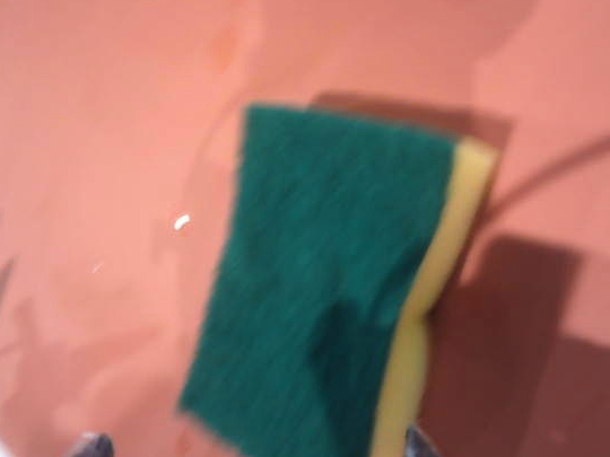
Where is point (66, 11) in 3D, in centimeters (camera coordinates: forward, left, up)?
(28.3, 13.0, 11.8)

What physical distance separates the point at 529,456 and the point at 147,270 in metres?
0.167

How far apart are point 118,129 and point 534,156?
0.628ft

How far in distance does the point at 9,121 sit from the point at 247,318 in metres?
0.255

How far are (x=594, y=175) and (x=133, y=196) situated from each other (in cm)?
18.8

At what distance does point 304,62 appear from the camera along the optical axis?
18.0 centimetres

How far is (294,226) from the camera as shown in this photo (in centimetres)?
14.5

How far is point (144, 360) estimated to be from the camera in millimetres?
229

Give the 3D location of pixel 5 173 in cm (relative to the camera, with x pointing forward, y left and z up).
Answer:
(32.5, 18.8, 3.5)

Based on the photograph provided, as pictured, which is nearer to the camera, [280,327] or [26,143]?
[280,327]

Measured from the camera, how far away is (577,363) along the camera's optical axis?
124 mm

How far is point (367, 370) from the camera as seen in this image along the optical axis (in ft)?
0.422

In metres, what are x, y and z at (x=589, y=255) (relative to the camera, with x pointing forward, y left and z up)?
(0.123, -0.068, -0.007)

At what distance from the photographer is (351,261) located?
133mm

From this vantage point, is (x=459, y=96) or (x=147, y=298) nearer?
(x=459, y=96)

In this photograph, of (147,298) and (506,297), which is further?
(147,298)

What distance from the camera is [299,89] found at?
0.593 feet

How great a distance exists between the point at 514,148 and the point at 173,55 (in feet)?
0.503

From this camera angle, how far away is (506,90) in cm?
13.7

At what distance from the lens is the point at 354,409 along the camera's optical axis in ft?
0.426

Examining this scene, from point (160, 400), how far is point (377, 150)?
153 mm
